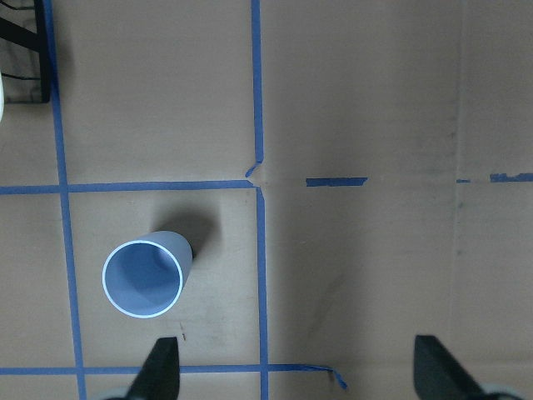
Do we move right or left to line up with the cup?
Left

